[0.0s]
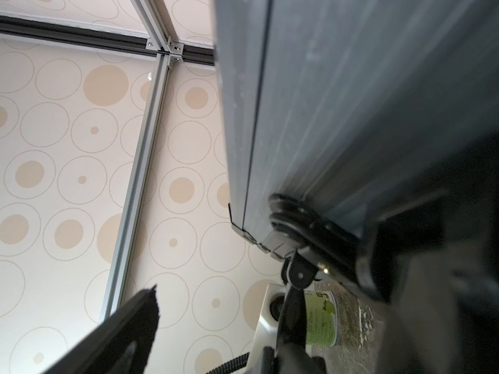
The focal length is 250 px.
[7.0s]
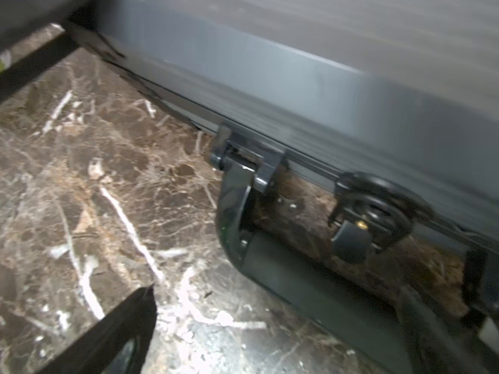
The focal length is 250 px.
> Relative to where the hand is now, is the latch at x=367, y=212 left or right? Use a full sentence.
With the gripper as reference, the latch at x=367, y=212 sits to the right.
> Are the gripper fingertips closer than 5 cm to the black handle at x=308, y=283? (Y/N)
Y.
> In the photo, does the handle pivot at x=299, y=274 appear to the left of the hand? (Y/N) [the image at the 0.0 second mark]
N.
